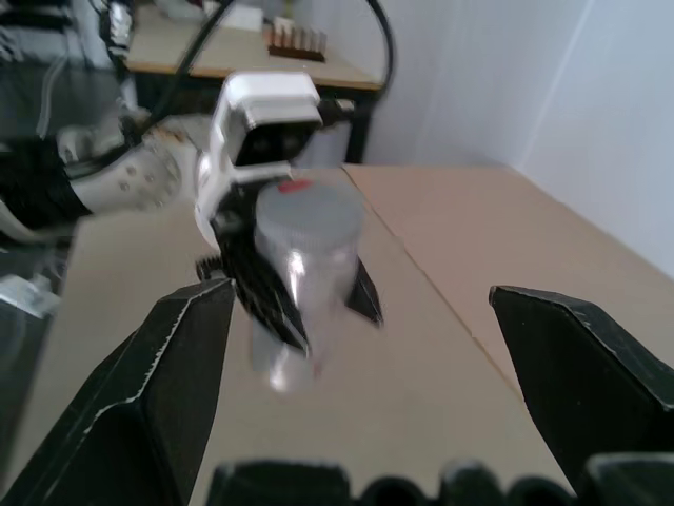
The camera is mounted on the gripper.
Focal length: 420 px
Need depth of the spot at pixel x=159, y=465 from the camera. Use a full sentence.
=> Along the camera's viewing axis, the spot at pixel x=159, y=465 is 2.4in out.
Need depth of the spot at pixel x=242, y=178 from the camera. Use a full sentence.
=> Along the camera's viewing axis, the spot at pixel x=242, y=178 is 8.0in out.
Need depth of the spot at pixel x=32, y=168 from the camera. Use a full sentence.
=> Along the camera's viewing axis, the spot at pixel x=32, y=168 is 10.5in out.
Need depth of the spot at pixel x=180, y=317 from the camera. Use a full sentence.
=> Along the camera's viewing axis, the spot at pixel x=180, y=317 is 2.8in out.
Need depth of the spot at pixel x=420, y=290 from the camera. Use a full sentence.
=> Along the camera's viewing axis, the spot at pixel x=420, y=290 is 19.1in out.
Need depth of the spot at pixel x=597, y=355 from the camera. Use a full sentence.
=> Along the camera's viewing axis, the spot at pixel x=597, y=355 is 2.7in out.
